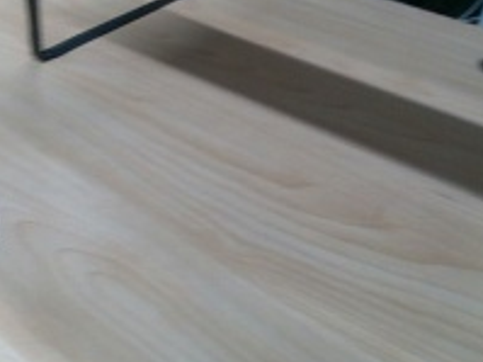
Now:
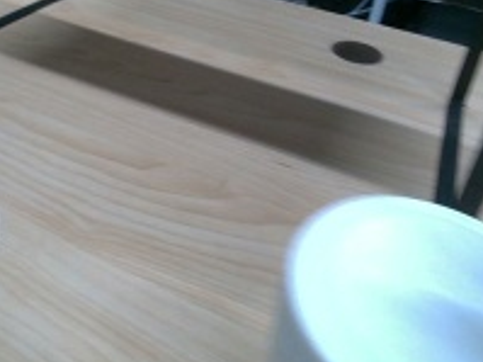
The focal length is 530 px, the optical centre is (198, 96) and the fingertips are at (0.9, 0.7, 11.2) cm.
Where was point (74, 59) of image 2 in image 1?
[205, 60]
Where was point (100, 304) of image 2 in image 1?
[262, 340]
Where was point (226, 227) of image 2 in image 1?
[390, 263]
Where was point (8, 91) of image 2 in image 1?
[143, 90]
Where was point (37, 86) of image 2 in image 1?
[171, 87]
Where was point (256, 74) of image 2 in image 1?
[400, 89]
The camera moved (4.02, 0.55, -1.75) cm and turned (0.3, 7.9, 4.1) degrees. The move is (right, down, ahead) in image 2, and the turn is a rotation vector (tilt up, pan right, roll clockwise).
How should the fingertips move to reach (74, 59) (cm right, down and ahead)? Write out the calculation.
In image 1: (205, 60)
Lens distortion: small
Corrected for the turn = (205, 60) rotated by (-0.3, -7.9, -4.1) degrees = (129, 65)
Shift in x = 129 − 74 = 55 px
Pixels from centre = 129 − 198 = -69 px
Depth = (focal length × move right − pixels from centre × move ahead) / shift = (530 × 4.02 − (-69) × (-1.75)) / 55 = (2130.6 − 120.75) / 55 = 2009.85 / 55 = 36.5 cm
Right of the camera = (x − centre x) × depth / focal length = (74 − 198) × 36.5 / 530 = -8.5 cm
Down from the camera = (y − centre y) × depth / focal length = (59 − 96) × 36.5 / 530 = -2.5 cm
Offset = (right, down, depth) − fingertips = (-8.5, -2.5, 36.5) − (0.9, 0.7, 11.2) = (-9.4, -3.2, 25.3) cm
Between the fingers? no
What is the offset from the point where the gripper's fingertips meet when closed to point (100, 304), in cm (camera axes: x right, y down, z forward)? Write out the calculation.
In image 1: (262, 340)
Lens distortion: small
Corrected for the turn = (262, 340) rotated by (-0.3, -7.9, -4.1) degrees = (206, 339)
Shift in x = 206 − 100 = 106 px
Pixels from centre = 206 − 198 = 8 px
Depth = (focal length × move right − pixels from centre × move ahead) / shift = (530 × 4.02 − 8 × (-1.75)) / 106 = (2130.6 − (-14)) / 106 = 2144.6 / 106 = 20.2 cm
Right of the camera = (x − centre x) × depth / focal length = (100 − 198) × 20.2 / 530 = -3.7 cm
Down from the camera = (y − centre y) × depth / focal length = (304 − 96) × 20.2 / 530 = 7.9 cm
Offset = (right, down, depth) − fingertips = (-3.7, 7.9, 20.2) − (0.9, 0.7, 11.2) = (-4.6, 7.2, 9.0) cm
Between the fingers? no
